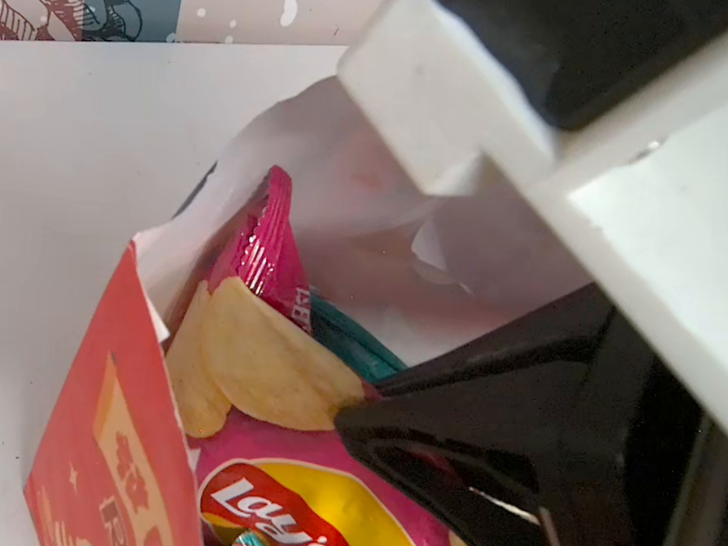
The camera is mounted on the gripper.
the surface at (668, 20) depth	75 millimeters
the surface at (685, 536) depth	99 millimeters
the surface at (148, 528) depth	140 millimeters
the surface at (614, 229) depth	87 millimeters
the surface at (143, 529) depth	143 millimeters
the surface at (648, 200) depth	89 millimeters
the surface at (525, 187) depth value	86 millimeters
